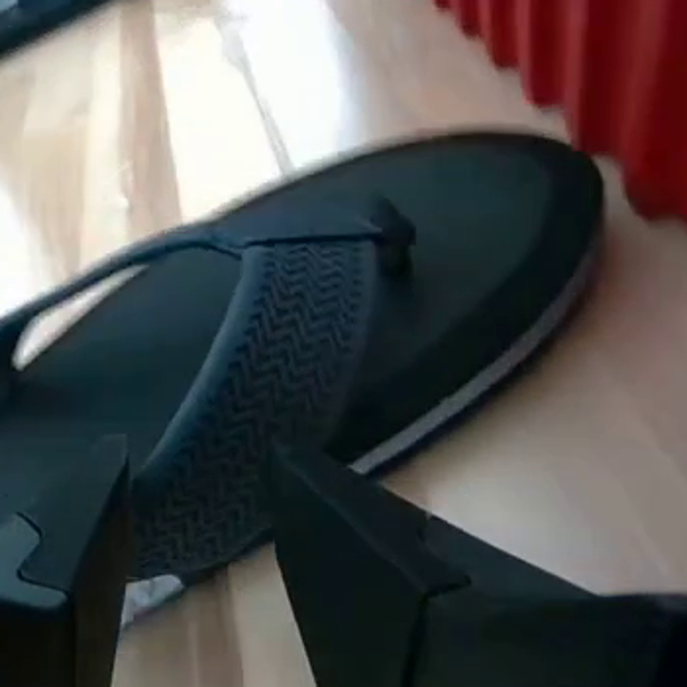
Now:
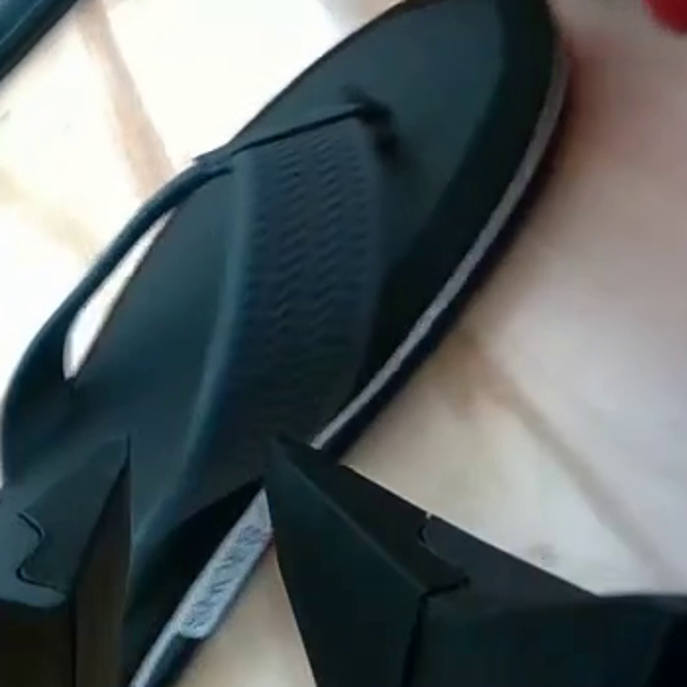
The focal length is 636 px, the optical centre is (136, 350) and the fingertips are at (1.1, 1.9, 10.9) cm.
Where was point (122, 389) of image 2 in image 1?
[68, 398]
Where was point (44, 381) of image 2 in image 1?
out of view
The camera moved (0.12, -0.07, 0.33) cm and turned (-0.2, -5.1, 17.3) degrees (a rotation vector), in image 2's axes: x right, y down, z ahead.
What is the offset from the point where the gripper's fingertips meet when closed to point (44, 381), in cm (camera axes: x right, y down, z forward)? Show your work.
Match in image 1: out of view, so can't triangulate
Estimated depth ≈ 20.5 cm
Right of the camera = (x − centre x) × depth / focal length = (44 − 136) × 20.5 / 636 = -3.0 cm
Down from the camera = (y − centre y) × depth / focal length = (381 − 350) × 20.5 / 636 = 1.0 cm
Offset = (right, down, depth) − fingertips = (-3.0, 1.0, 20.5) − (1.1, 1.9, 10.9) = (-4.1, -0.9, 9.6) cm
Would the fingertips close on that exact spot? no
